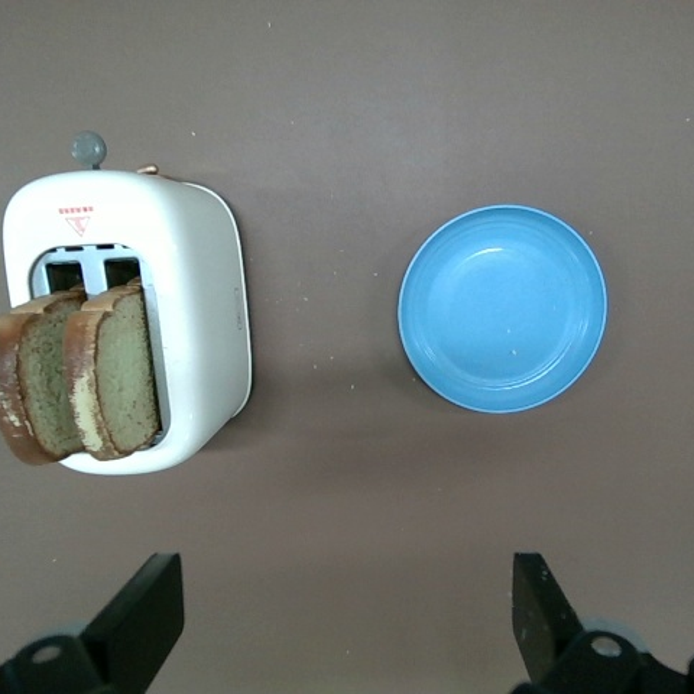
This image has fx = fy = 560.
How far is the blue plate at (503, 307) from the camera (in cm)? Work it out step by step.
Physical span ≈ 19.7 cm
Opposite edges: (399, 309), (606, 309)
Span in pixels = 606 - 399 = 207 px
Distance = focal length * physical span / span in pixels = 560 * 19.7 / 207 = 53.3 cm
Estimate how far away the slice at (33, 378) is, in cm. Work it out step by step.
Physical span ≈ 10.5 cm
Opposite edges: (32, 463), (35, 300)
Span in pixels = sqrt((35 - 32)^2 + (463 - 300)^2) = 163 px
Distance = focal length * physical span / span in pixels = 560 * 10.5 / 163 = 36.1 cm
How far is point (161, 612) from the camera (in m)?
0.137
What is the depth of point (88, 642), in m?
0.113
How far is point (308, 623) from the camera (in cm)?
62.3
